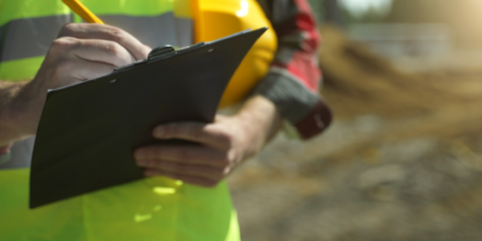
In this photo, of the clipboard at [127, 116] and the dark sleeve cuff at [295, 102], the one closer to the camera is the clipboard.
